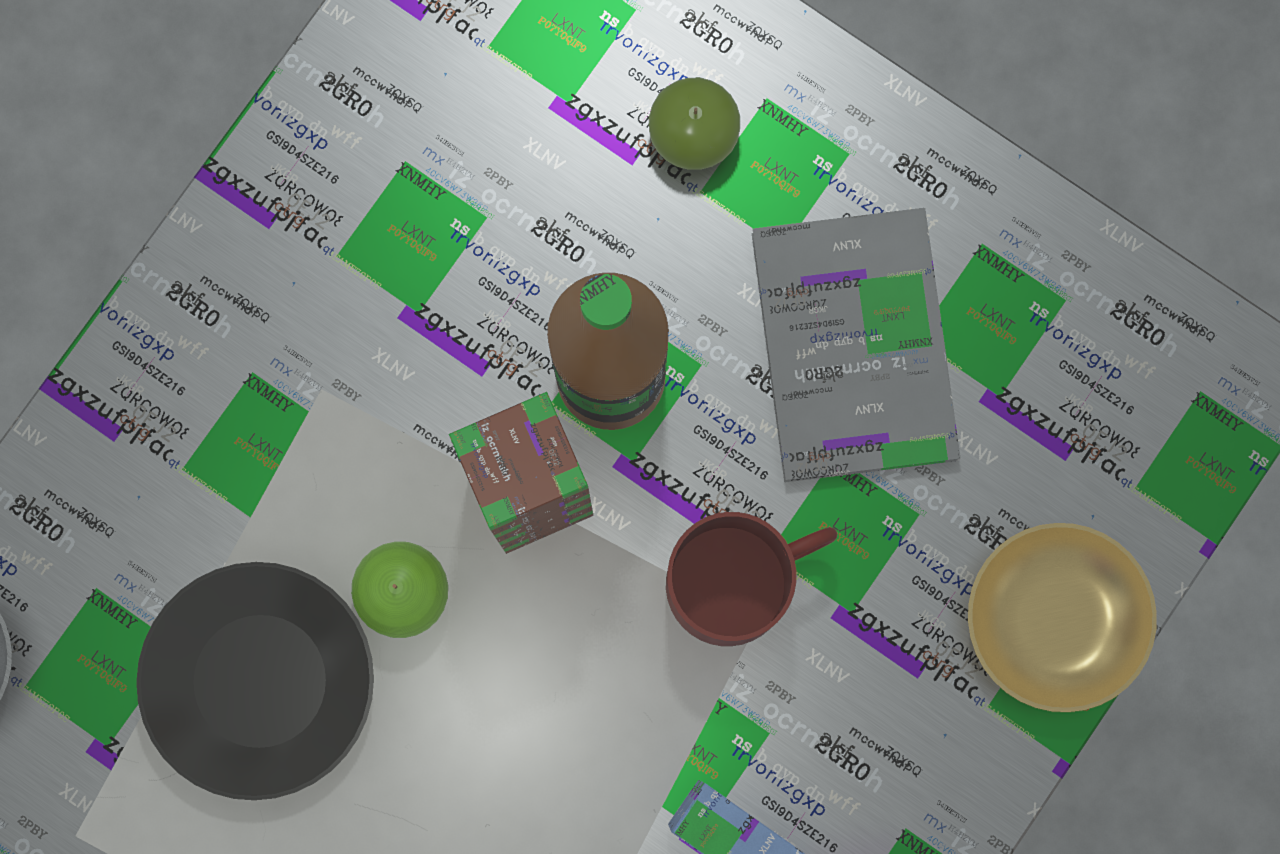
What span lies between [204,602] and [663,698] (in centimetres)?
32.1

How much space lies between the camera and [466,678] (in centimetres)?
172.5

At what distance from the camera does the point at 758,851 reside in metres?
1.542

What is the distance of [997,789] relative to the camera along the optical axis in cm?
171.7

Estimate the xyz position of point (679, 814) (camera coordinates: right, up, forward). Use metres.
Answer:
(0.025, -0.249, 1.615)

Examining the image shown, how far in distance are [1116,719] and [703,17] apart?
1038 mm

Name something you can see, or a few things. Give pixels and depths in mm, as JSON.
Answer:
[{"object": "box", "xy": [523, 473], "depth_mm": 1538}, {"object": "bowl", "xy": [1062, 617], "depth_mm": 1728}]

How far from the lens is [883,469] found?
174.3cm

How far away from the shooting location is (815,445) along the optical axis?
1.730 m

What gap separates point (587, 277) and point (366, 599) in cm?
27.9

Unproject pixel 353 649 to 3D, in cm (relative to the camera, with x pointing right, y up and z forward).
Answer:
(-19.5, -15.1, 170.9)

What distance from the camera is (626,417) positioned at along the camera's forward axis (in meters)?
1.694

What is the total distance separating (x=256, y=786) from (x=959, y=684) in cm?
48.4

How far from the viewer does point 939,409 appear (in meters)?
1.733

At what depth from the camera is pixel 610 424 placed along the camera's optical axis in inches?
67.67
